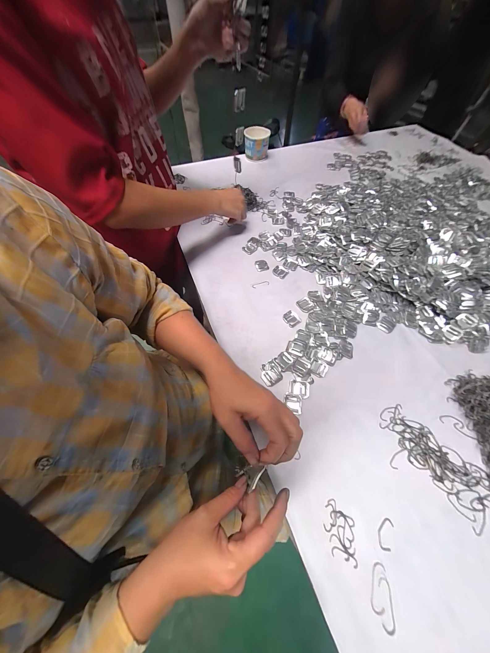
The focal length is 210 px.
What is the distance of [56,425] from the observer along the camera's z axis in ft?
0.571

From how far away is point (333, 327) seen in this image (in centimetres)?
44.7

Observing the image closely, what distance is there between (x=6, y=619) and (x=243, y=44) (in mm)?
762

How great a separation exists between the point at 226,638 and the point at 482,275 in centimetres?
133.2

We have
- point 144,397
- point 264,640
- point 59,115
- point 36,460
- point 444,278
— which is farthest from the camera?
point 264,640

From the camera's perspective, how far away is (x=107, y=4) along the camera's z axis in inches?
12.92

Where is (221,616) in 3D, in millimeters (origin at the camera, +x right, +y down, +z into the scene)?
(-82, 1039, 764)

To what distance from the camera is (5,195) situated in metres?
0.144

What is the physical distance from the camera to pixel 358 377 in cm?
40.4

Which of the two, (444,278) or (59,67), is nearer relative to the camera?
(59,67)

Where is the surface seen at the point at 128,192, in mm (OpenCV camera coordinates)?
(-178, -204, 326)

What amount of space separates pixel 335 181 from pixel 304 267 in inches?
16.24

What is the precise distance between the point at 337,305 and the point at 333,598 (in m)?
0.446

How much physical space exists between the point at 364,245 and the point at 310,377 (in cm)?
34.9

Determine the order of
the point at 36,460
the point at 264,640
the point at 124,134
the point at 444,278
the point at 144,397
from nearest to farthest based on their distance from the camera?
the point at 36,460 → the point at 144,397 → the point at 124,134 → the point at 444,278 → the point at 264,640

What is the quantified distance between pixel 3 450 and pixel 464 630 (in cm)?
51.1

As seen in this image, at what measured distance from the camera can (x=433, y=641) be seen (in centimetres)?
24.7

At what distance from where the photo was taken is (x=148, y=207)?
14.12 inches

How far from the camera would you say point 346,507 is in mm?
306

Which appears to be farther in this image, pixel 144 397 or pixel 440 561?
pixel 440 561

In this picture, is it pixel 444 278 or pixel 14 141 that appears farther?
pixel 444 278

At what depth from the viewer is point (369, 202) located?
0.597 metres

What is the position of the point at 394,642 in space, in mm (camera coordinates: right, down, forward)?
(173, 366, 247)
